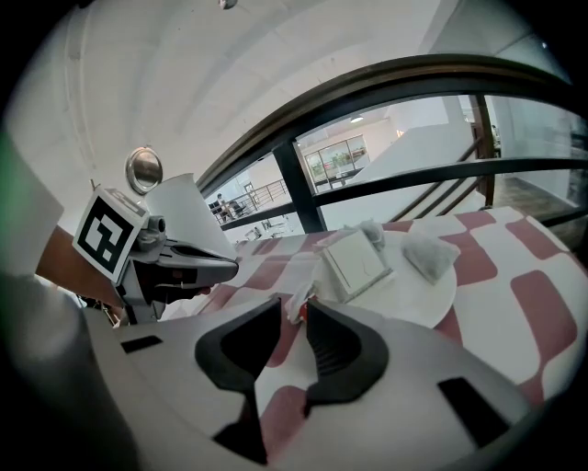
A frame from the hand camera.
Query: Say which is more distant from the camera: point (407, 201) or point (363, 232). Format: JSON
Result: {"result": "point (407, 201)"}
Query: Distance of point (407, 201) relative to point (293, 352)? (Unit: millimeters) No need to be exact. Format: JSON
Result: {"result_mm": 1931}
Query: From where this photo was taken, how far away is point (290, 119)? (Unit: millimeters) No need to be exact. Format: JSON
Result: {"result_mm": 250}
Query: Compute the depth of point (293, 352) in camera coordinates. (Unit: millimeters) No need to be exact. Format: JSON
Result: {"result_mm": 99}
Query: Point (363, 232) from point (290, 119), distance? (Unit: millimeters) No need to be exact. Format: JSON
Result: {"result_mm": 279}
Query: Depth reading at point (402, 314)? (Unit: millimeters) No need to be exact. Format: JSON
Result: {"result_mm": 85}
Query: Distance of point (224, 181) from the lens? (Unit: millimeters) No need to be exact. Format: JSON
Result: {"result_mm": 448}
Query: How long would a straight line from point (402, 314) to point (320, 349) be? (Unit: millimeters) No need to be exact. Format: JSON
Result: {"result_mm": 71}
